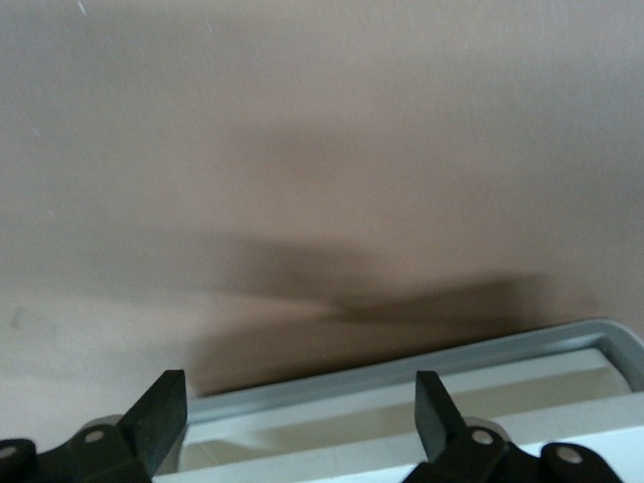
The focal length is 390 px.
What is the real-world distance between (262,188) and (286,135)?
0.094 ft

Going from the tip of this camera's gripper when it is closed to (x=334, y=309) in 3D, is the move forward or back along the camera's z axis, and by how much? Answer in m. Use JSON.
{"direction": "forward", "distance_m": 0.060}

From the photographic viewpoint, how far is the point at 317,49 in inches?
6.02

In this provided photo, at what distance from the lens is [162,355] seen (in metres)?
0.247

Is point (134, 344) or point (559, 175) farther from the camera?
point (134, 344)

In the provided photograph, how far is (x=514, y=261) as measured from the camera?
20.5 centimetres

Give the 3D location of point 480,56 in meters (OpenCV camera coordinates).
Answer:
(0.061, -0.075, 0.153)

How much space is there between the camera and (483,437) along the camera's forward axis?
105 millimetres

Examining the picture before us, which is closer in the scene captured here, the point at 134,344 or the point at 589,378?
the point at 589,378

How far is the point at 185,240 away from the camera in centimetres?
20.1

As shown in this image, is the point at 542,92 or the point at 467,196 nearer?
the point at 542,92

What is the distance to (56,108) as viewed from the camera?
167 mm

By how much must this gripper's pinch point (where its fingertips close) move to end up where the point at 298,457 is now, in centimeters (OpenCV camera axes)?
(-0.3, 4.3, 2.8)

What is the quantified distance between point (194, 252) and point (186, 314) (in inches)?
1.79

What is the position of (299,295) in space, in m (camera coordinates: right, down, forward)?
(-0.015, 0.028, 0.220)

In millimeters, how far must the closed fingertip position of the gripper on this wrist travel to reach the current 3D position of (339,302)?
68

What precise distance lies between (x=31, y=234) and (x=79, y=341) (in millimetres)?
77

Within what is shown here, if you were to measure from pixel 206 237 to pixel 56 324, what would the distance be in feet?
0.390

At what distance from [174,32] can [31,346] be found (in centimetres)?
21.6

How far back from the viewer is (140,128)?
17.0cm

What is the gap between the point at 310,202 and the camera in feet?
0.619

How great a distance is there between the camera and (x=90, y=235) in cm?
20.1

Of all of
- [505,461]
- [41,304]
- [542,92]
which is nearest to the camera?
[505,461]

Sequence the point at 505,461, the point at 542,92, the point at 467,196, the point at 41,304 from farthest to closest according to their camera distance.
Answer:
the point at 41,304 → the point at 467,196 → the point at 542,92 → the point at 505,461

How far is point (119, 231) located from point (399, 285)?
0.150m

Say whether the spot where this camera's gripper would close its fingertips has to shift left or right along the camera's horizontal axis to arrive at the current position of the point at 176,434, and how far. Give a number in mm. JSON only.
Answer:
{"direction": "left", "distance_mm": 44}

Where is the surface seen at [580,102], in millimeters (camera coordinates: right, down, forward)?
(106, -60, 161)
